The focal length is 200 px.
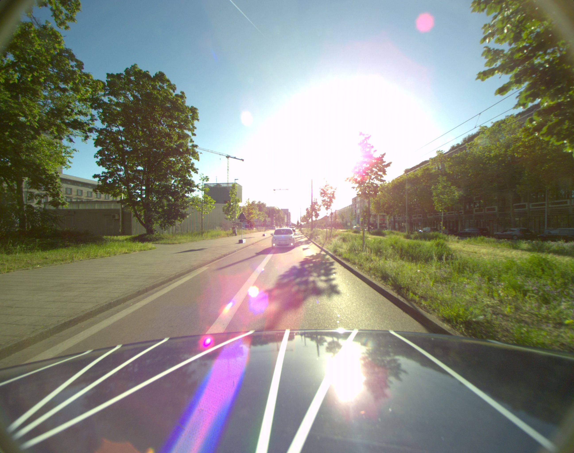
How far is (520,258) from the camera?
8.19m

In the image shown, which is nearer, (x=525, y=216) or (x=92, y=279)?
(x=92, y=279)

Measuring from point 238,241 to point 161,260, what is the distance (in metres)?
11.4

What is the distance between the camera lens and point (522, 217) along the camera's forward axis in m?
35.3

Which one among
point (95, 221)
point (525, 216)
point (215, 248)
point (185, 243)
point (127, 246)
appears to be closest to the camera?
point (127, 246)

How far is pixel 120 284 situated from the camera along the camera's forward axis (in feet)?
18.6

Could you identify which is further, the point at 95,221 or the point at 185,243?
the point at 95,221

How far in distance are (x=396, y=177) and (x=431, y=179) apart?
20.2 m

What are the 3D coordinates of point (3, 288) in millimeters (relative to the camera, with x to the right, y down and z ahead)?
(-7173, 1508, 5081)

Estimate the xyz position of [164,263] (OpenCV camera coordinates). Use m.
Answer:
(-5.34, 1.51, 8.69)

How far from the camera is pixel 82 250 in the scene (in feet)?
36.4

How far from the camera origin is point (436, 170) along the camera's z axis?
48.0 meters

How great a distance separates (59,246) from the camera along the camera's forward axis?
37.1ft

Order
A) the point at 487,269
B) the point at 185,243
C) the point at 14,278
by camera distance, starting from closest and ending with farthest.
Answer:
the point at 487,269 < the point at 14,278 < the point at 185,243

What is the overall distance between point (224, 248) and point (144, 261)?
238 inches

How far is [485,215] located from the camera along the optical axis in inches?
1582

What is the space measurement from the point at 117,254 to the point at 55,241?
16.0 ft

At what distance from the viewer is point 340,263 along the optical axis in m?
8.22

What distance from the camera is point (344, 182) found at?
31.8 ft

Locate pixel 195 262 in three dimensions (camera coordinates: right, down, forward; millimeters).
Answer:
(-4189, 1534, 9149)

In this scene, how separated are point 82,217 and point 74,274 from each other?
2399cm

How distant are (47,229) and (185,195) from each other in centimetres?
986
